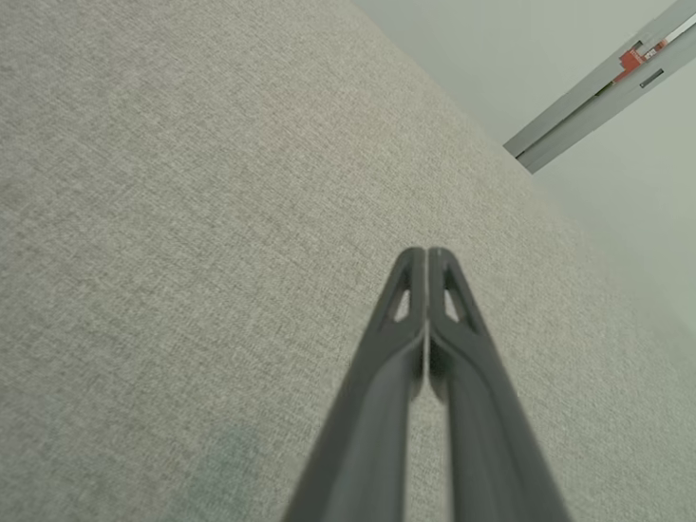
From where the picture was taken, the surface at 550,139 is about 70.4 cm away.
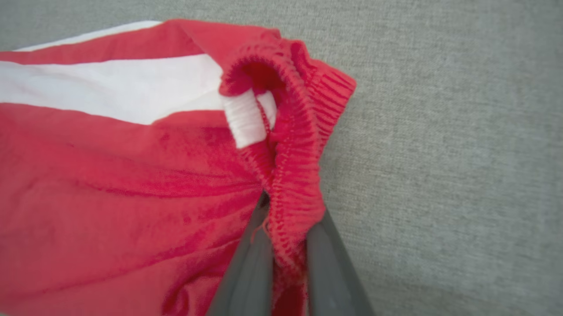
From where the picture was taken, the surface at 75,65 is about 13.0 cm away.
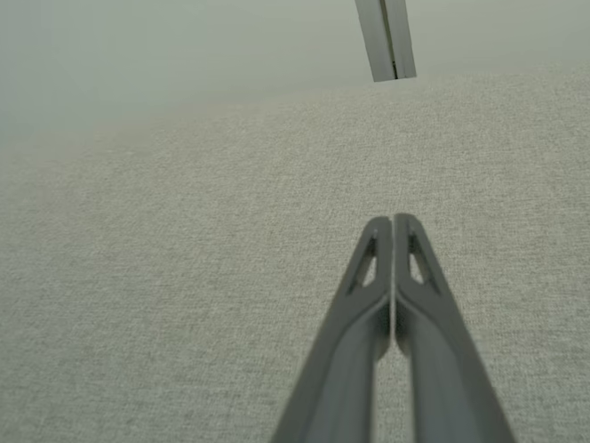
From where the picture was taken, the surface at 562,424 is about 14.8 cm away.
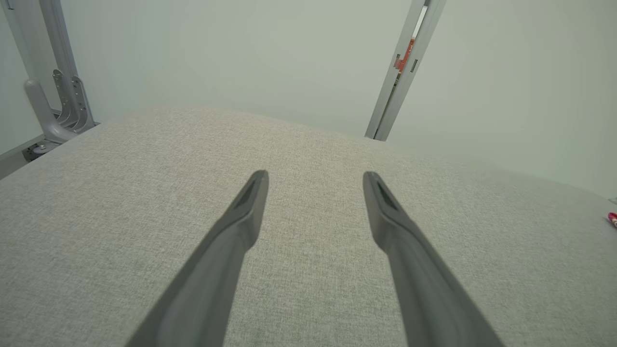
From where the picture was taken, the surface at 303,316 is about 17.3 cm away.
